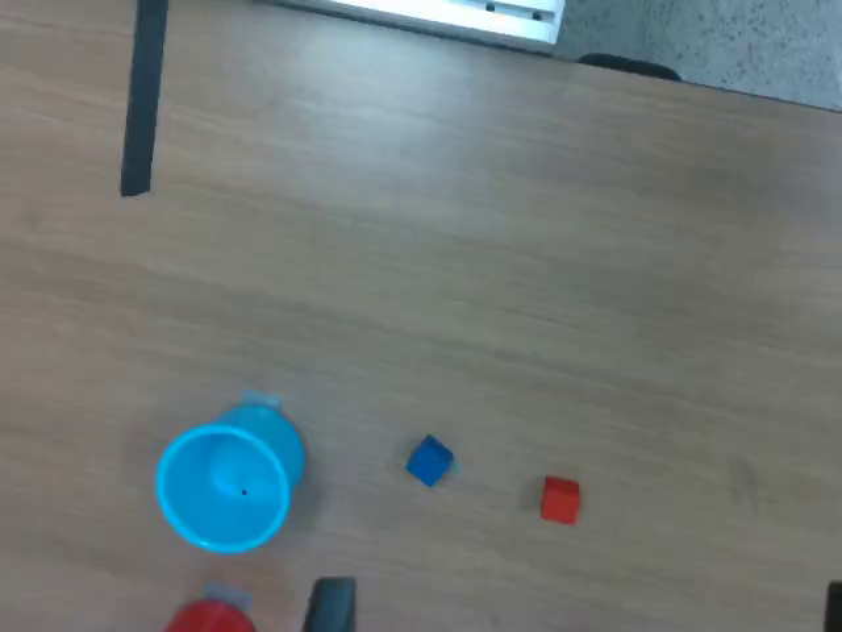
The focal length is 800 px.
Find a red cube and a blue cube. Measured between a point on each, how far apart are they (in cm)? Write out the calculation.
Red cube: pixel (562, 497), depth ≈ 60.4 cm
Blue cube: pixel (430, 460), depth ≈ 61.2 cm
Difference across the image ≈ 10.2 cm
Depth difference = 61.2 - 60.4 = 0.8 cm
Total distance = √(difference across the image² + depth difference²) = √(10.2² + 0.8²) = 10.2 cm
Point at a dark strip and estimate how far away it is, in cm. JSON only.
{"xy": [150, 25], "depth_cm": 59.2}
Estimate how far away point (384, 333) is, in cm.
62.1
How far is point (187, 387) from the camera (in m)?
0.651
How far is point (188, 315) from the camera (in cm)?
63.8
